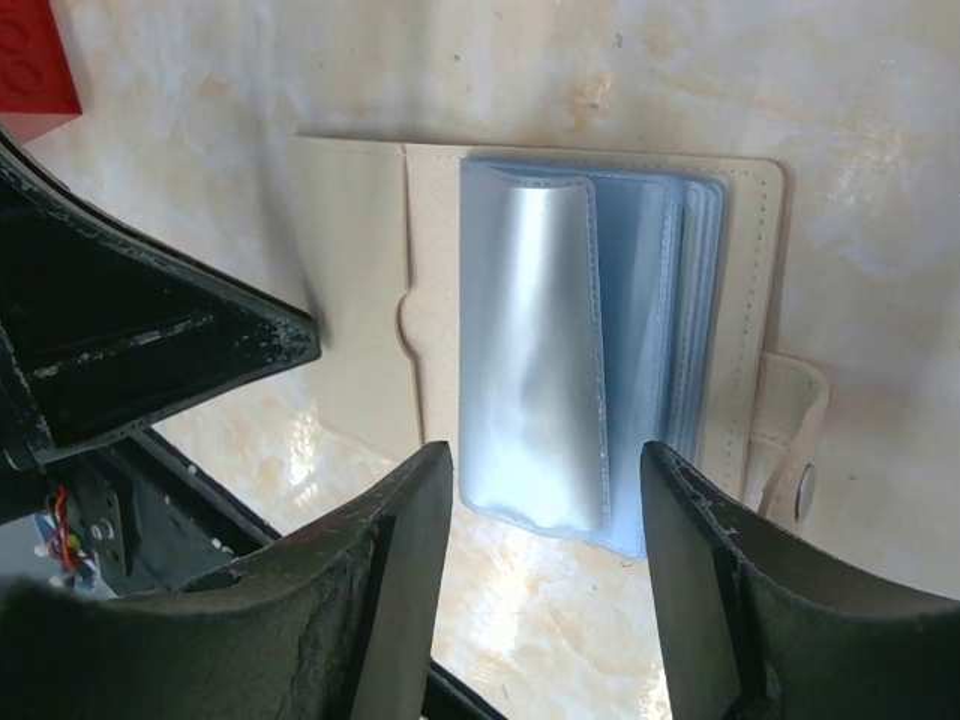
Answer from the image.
Tell me whether the jaws would still fall short of the red block located at column 2, row 60 once pushed 8 cm along their axis. (Y/N) Answer: Y
Is the target, the red block located at column 2, row 60, left or right of where the fingers are? Answer: left
How far must the fingertips go to be at the blue sleeves located at column 557, row 330? Answer in centimetres. Answer: 2.9 cm
